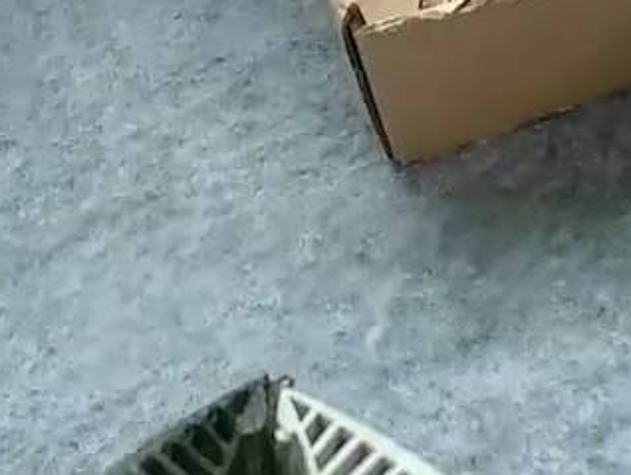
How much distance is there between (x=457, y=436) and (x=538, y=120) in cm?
7.3

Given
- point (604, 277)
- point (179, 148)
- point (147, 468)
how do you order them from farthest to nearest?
point (179, 148) → point (604, 277) → point (147, 468)

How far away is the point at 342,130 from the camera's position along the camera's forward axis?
0.209 meters

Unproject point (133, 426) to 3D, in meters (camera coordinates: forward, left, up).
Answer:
(0.189, 0.038, -0.040)

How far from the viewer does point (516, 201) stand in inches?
7.45

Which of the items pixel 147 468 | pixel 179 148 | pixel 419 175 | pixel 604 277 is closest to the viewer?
pixel 147 468

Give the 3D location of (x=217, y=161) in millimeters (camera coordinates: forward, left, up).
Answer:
(214, 23, 18)

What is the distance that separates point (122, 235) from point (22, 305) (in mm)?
28

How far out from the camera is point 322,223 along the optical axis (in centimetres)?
19.9

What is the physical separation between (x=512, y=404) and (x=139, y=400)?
0.078 metres

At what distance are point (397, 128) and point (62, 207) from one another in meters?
0.087

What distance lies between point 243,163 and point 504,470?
9.3 centimetres

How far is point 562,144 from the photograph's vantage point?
193mm

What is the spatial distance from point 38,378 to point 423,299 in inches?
3.45

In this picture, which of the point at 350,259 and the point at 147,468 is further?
the point at 350,259

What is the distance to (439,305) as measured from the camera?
183mm

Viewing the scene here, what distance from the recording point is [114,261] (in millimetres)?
209

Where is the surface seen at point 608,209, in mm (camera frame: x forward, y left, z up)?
(183, -60, 6)

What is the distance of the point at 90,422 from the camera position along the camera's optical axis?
0.192 meters

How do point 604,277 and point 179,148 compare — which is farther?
point 179,148

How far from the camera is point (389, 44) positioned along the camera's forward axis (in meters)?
0.161

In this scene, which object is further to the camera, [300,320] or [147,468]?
[300,320]

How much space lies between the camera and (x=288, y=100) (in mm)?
217
